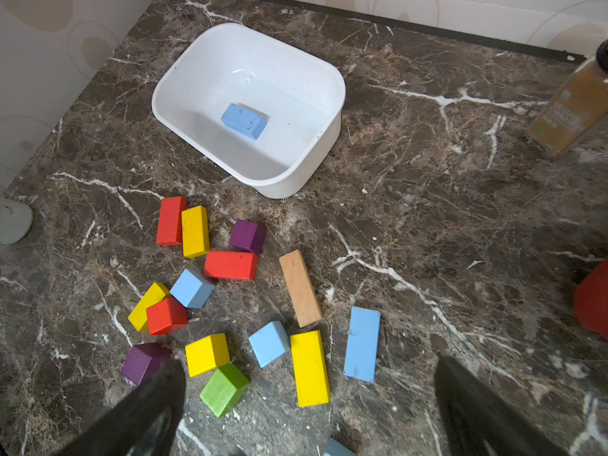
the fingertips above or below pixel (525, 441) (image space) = above
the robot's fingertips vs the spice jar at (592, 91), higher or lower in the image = lower
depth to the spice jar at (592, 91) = 21.4 cm
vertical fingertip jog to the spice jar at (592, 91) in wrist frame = 8.7 cm up
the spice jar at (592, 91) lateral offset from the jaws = 23.7 cm to the right
